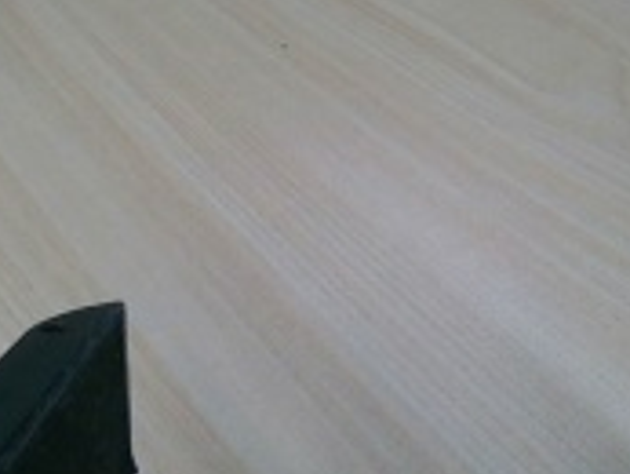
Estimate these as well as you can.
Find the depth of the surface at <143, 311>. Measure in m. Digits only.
0.173
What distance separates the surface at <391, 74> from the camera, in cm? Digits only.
22.2
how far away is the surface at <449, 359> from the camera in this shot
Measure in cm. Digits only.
16.0
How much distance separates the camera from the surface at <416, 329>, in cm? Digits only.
16.6
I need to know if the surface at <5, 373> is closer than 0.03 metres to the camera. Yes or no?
no
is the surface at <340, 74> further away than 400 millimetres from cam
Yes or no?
no
